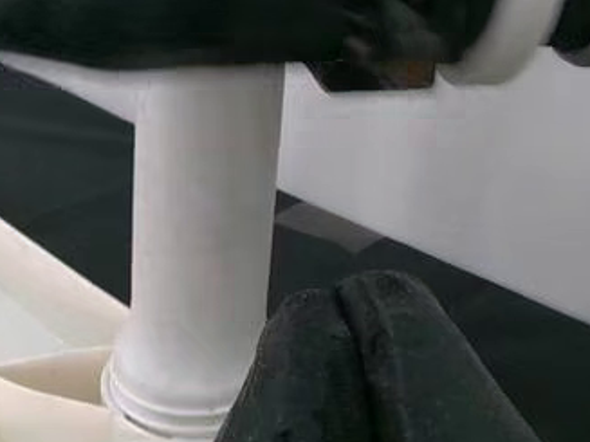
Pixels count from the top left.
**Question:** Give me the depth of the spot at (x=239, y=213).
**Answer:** 20.0 centimeters

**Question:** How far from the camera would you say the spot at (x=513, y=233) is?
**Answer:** 39.0 centimeters

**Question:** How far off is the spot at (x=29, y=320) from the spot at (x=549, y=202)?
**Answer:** 25.2 centimeters

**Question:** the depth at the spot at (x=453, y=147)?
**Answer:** 39.5 centimeters

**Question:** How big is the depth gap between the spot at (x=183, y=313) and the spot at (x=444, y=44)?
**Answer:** 5.7 centimeters

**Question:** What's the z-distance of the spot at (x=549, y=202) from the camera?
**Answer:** 37.3 centimeters

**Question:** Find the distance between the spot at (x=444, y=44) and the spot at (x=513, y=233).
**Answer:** 25.7 centimeters

